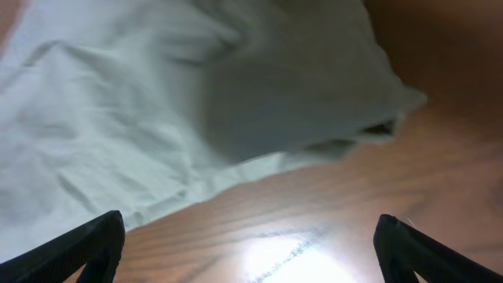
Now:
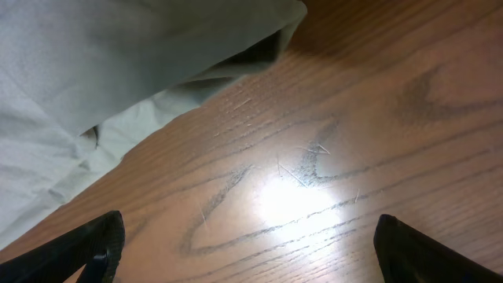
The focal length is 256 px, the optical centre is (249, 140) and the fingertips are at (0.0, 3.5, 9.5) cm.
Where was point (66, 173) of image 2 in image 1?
[169, 195]
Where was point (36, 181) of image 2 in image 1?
[143, 197]
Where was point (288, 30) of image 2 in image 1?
[402, 114]
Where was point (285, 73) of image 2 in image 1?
[386, 148]
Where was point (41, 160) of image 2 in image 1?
[157, 179]
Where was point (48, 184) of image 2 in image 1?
[149, 202]
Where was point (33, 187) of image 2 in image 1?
[138, 202]
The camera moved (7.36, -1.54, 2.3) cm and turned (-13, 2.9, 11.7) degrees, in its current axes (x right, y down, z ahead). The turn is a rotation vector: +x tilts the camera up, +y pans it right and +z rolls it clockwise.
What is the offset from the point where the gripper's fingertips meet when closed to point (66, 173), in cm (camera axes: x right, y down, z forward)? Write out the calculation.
In image 1: (169, 195)
Lens distortion: small
Corrected for the turn = (169, 195) rotated by (13, -2.9, -11.7) degrees = (164, 153)
Disparity in x = 164 − 66 = 98 px
Pixels from centre = 164 − 249 = -85 px
Depth = (focal length × move right − pixels from centre × move ahead) ÷ disparity = (256 × 7.36 − (-85) × 2.3) ÷ 98 = (1884.16 − (-195.5)) ÷ 98 = 2079.66 ÷ 98 = 21.2 cm
Right of the camera ≈ -15.3 cm
Down from the camera ≈ 2.8 cm
Offset = (right, down, depth) − fingertips = (-15.3, 2.8, 21.2) − (0.0, 3.5, 9.5) = (-15.3, -0.7, 11.7) cm
If I closed now, would that point be between the fingertips? no
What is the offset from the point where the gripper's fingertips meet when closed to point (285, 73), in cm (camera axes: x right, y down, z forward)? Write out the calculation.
In image 1: (386, 148)
Lens distortion: small
Corrected for the turn = (386, 148) rotated by (13, -2.9, -11.7) degrees = (367, 63)
Disparity in x = 367 − 285 = 82 px
Pixels from centre = 367 − 249 = 118 px
Depth = (focal length × move right − pixels from centre × move ahead) ÷ disparity = (256 × 7.36 − 118 × 2.3) ÷ 82 = (1884.16 − 271.4) ÷ 82 = 1612.76 ÷ 82 = 19.7 cm
Right of the camera = (x − centre x) × depth ÷ focal length = (285 − 249) × 19.7 ÷ 256 = 2.8 cm
Down from the camera = (y − centre y) × depth ÷ focal length = (73 − 140) × 19.7 ÷ 256 = -5.2 cm
Offset = (right, down, depth) − fingertips = (2.8, -5.2, 19.7) − (0.0, 3.5, 9.5) = (2.8, -8.7, 10.2) cm
If I closed now, would that point be between the fingertips? no
